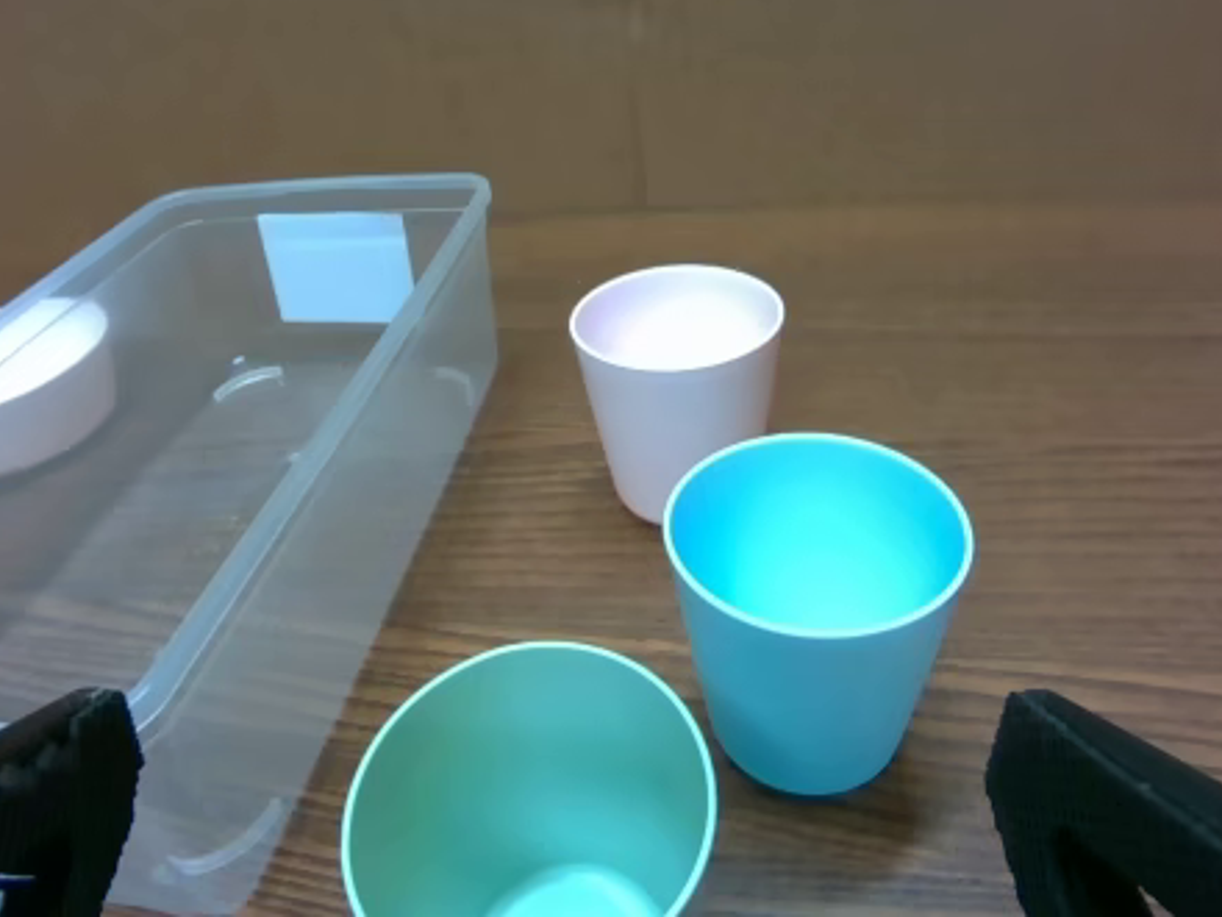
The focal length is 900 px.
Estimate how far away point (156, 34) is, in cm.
62.0
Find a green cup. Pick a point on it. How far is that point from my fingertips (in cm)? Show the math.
Where the fingertips would meet: pixel (548, 744), depth ≈ 9.5 cm
Green cup: pixel (531, 810), depth ≈ 23.1 cm
Ahead = object depth - fingertip depth = 23.1 - 9.5 = 13.6 cm
Right of the fingertips ≈ -0.5 cm
Down from the fingertips ≈ 6.7 cm
Total distance = √(ahead² + right² + down²) = √(13.6² + (-0.5)² + 6.7²) = 15.2 cm
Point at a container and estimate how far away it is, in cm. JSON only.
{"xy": [165, 568], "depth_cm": 37.9}
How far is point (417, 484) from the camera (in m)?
0.360
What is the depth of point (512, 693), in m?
0.210
